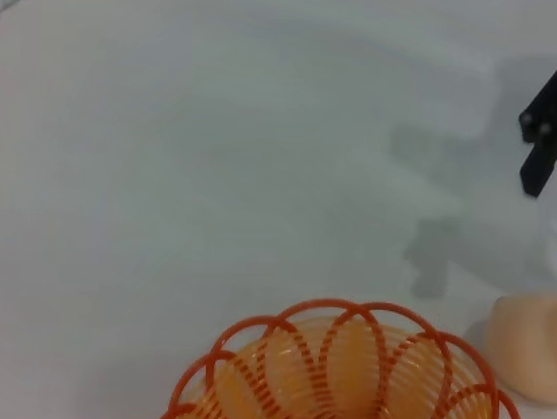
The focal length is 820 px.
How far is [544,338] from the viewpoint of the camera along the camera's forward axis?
378mm

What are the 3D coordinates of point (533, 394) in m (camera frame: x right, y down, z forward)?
(0.118, 0.086, 0.383)

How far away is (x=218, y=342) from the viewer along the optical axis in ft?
1.046

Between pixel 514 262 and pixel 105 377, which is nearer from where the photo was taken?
pixel 105 377

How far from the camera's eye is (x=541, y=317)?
1.250ft

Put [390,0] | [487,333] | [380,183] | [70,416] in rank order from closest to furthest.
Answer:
[70,416]
[487,333]
[380,183]
[390,0]

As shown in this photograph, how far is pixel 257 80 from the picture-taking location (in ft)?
1.880

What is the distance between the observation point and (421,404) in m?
0.341

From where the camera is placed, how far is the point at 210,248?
1.424 feet

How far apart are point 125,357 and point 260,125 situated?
0.687ft

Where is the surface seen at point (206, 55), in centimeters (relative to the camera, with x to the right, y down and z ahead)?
(-5.2, -11.0, 58.8)

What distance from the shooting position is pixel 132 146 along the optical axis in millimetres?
491

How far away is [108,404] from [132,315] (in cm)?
5.2

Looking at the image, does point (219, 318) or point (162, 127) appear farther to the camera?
point (162, 127)

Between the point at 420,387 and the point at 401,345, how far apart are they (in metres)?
0.019

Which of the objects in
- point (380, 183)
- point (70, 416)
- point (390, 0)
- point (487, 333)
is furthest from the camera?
point (390, 0)

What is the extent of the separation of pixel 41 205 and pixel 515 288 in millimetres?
261

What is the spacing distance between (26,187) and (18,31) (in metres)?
0.170

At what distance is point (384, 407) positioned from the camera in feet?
1.125

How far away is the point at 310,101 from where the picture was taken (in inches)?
22.14

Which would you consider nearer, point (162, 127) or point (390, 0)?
point (162, 127)

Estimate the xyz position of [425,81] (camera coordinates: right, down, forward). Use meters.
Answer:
(0.109, -0.095, 0.610)

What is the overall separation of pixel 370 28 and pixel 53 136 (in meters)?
0.290
